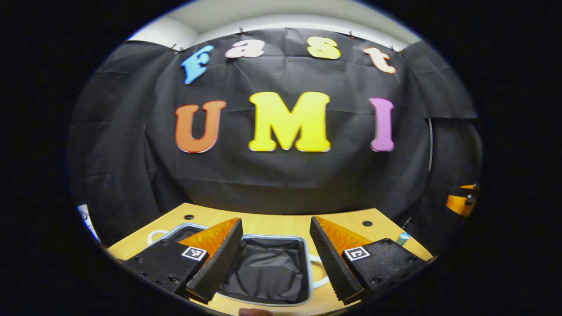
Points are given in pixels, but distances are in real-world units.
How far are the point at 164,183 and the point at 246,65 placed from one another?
0.882 m

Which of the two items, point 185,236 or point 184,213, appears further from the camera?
point 184,213

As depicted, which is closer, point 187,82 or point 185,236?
point 185,236

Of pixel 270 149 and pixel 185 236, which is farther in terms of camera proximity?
pixel 270 149

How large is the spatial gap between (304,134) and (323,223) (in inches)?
18.88

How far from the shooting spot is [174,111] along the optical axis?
57.3cm

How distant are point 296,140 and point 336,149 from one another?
177 mm

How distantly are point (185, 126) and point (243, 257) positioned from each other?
705mm

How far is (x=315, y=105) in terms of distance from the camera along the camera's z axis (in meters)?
0.546

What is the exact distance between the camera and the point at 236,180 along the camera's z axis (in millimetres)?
587

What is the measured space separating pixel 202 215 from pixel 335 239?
0.627 m

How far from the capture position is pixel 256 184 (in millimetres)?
585

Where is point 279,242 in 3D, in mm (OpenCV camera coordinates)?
(-4, 285, 350)

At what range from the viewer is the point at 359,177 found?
56.4cm

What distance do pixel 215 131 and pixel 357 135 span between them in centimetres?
64.1

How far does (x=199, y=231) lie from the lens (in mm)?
353

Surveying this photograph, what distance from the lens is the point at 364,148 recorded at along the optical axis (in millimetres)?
549

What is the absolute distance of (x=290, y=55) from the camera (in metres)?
0.527

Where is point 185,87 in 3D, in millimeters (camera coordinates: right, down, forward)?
(-549, -475, 563)

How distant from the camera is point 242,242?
35.3cm

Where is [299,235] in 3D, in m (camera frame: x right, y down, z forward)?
(0.073, 0.328, 0.454)
